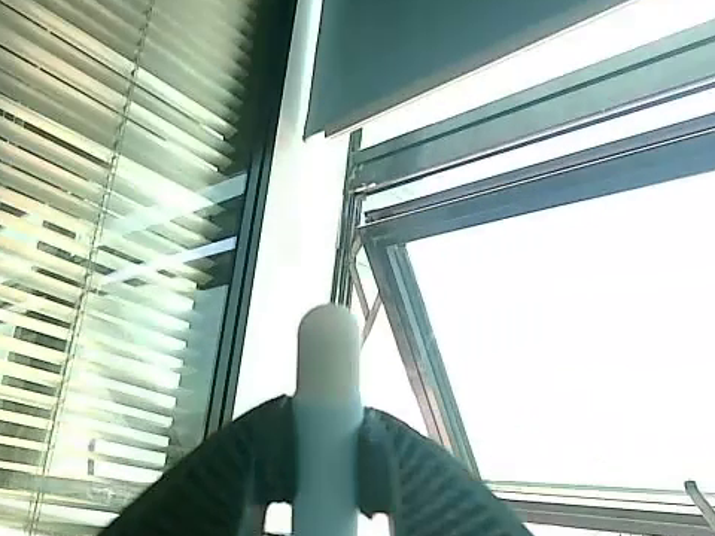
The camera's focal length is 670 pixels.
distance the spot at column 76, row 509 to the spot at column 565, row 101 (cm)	64
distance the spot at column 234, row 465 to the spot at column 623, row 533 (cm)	82
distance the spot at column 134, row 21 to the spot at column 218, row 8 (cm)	12
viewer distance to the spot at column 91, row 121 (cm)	68
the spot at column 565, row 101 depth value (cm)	73
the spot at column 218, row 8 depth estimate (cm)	80
